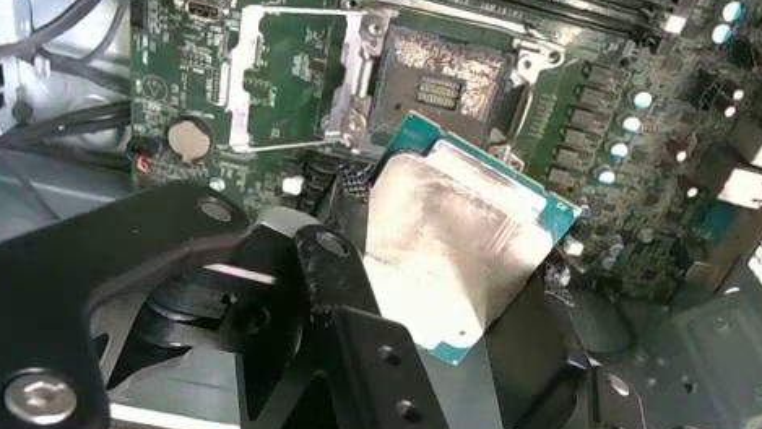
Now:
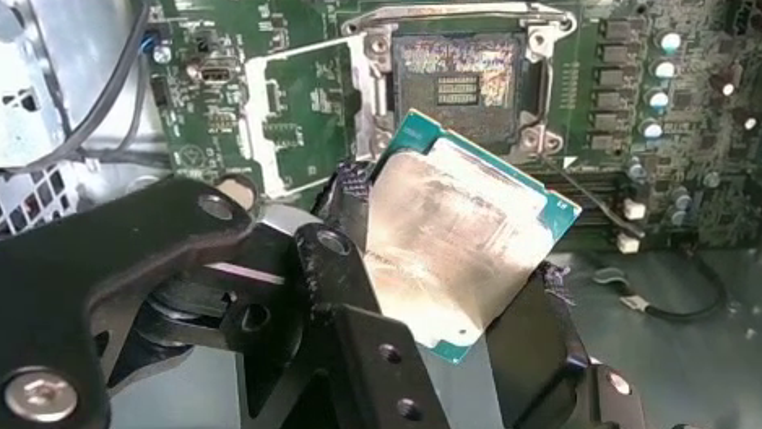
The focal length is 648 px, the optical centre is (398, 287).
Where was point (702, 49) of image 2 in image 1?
[667, 114]
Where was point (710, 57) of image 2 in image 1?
[672, 123]
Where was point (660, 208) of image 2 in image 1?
[594, 251]
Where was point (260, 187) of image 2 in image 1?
[220, 138]
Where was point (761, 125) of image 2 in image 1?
[700, 196]
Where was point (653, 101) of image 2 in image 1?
[614, 150]
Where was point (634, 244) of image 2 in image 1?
[565, 278]
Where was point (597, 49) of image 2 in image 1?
[576, 88]
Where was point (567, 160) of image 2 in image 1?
hidden
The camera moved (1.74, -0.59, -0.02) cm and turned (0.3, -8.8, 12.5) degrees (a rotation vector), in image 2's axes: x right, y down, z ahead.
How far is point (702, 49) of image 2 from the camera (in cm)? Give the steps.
In image 1: (667, 114)
Lens distortion: small
Without the rotation = (667, 114) rotated by (-0.3, 8.8, -12.5) degrees = (743, 35)
Parallax in x = 743 - 702 = 41 px
Pixels from centre = 743 - 398 = 345 px
Depth = (focal length * move right - pixels from centre * move ahead) / parallax = (648 * 1.74 - 345 * (-0.02)) / 41 = (1127.52 - (-6.9)) / 41 = 1134.42 / 41 = 27.7 cm
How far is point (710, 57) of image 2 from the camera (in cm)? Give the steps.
In image 1: (672, 123)
Lens distortion: small
Without the rotation = (672, 123) rotated by (-0.3, 8.8, -12.5) degrees = (750, 43)
Parallax in x = 750 - 710 = 40 px
Pixels from centre = 750 - 398 = 352 px
Depth = (focal length * move right - pixels from centre * move ahead) / parallax = (648 * 1.74 - 352 * (-0.02)) / 40 = (1127.52 - (-7.04)) / 40 = 1134.56 / 40 = 28.4 cm
